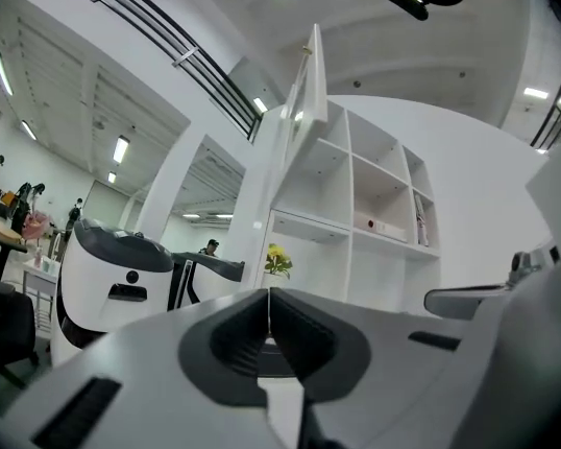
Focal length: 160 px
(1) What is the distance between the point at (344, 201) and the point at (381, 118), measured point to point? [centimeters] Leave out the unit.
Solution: 143.9
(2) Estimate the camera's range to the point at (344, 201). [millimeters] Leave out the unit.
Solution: 555
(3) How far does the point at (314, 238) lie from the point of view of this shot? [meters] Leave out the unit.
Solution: 0.603
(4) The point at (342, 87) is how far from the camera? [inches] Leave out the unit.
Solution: 131.7
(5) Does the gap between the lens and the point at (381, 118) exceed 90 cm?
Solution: yes
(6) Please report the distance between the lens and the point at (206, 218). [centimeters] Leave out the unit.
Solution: 516.9
